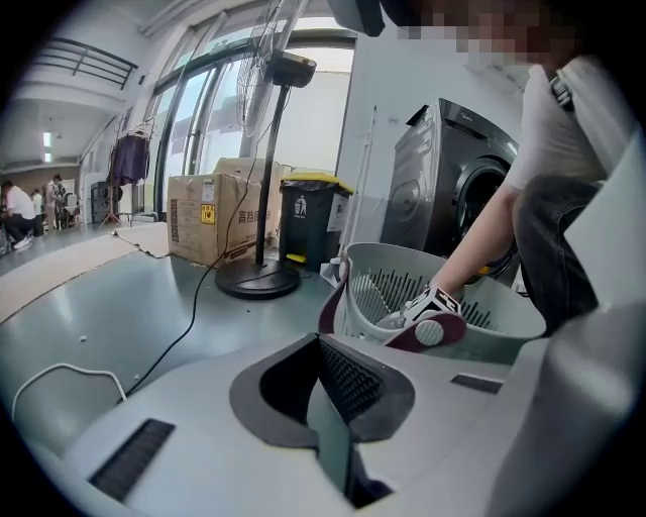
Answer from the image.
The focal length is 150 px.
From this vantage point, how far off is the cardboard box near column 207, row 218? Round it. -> 25 inches from the camera.
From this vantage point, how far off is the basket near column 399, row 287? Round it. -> 15 inches from the camera.
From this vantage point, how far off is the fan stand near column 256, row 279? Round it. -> 24 inches from the camera.
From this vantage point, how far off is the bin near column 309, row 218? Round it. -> 33 inches from the camera.
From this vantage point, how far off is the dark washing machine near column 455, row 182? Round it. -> 14 inches from the camera.
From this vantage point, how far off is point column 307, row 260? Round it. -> 35 inches from the camera.
